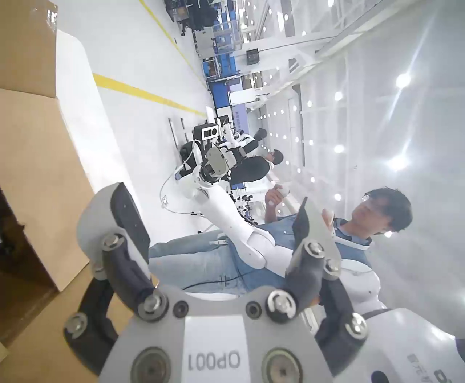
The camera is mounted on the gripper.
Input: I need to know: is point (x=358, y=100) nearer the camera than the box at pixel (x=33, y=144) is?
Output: no
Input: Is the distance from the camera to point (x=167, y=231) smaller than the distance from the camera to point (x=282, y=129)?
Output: yes
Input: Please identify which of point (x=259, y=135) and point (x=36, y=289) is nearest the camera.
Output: point (x=36, y=289)
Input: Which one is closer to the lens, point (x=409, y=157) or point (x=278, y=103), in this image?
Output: point (x=409, y=157)
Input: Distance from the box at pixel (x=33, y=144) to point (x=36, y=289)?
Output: 0.17 m
